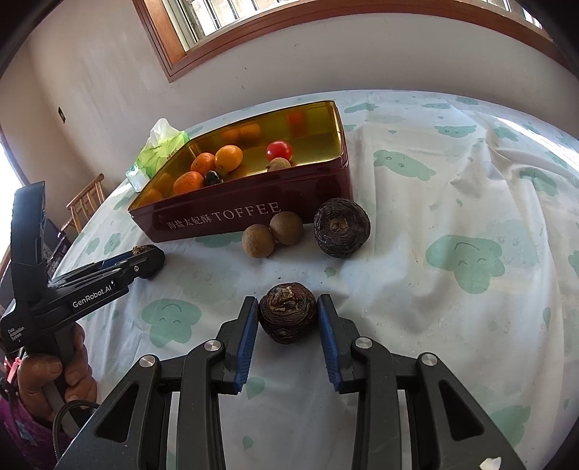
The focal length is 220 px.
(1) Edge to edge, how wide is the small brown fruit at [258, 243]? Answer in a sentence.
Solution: In reality, the small brown fruit at [258, 243] is 2.3 cm wide.
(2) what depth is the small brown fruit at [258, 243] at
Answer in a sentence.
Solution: The camera is separated from the small brown fruit at [258, 243] by 15.5 cm.
